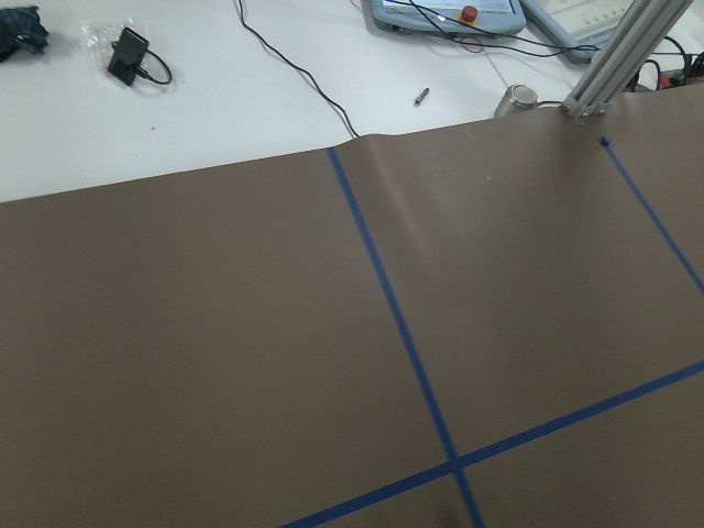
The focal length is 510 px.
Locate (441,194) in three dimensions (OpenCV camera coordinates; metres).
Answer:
(0.110, -0.090, 0.629)

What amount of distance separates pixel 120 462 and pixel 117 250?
19.3cm

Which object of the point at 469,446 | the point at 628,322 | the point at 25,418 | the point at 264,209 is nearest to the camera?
the point at 25,418

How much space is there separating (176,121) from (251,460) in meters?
0.46

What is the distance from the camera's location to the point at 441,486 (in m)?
0.48

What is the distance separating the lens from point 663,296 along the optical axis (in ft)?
2.17

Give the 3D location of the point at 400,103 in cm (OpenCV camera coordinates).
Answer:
(7.8, -26.1, 82.0)

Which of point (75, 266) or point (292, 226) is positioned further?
point (292, 226)

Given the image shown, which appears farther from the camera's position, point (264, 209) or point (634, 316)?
point (634, 316)

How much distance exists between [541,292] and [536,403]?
0.14m

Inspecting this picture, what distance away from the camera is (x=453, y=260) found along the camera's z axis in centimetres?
59.3

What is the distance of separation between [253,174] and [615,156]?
531mm

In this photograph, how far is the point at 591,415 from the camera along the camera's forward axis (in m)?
0.56

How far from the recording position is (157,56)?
2.399 feet

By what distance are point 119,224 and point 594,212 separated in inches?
23.04

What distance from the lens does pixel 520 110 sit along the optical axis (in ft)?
2.57

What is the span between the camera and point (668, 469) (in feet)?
1.82

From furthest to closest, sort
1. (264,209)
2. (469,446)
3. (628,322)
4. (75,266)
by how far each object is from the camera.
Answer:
(628,322), (264,209), (469,446), (75,266)

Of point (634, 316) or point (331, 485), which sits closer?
point (331, 485)

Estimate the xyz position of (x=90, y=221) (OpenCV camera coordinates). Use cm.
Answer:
(-25.3, -4.4, 49.3)

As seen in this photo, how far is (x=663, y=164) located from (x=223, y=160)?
25.54 inches

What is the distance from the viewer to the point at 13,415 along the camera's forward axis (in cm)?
40.9

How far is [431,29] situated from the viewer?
0.89 meters
